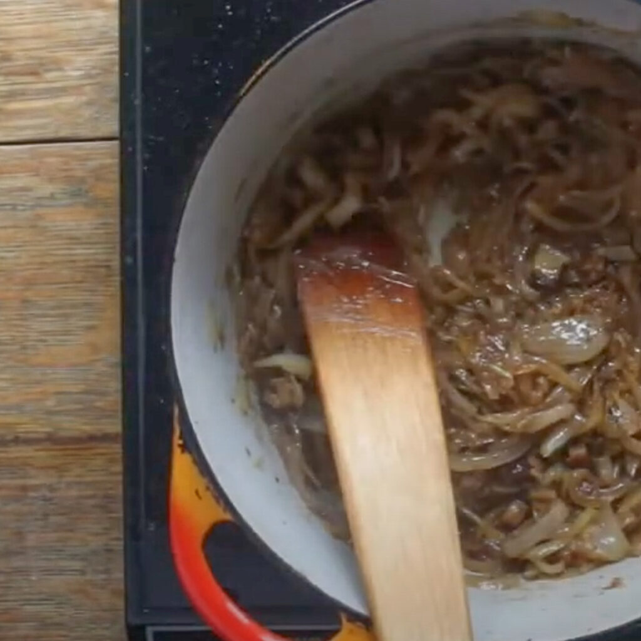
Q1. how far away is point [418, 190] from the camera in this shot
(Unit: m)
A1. 0.808

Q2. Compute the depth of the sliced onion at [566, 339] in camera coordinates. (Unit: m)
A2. 0.804

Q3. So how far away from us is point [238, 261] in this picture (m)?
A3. 0.773

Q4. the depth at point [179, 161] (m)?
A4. 0.730

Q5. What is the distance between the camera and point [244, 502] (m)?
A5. 0.724

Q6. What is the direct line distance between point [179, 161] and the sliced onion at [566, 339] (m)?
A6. 0.192

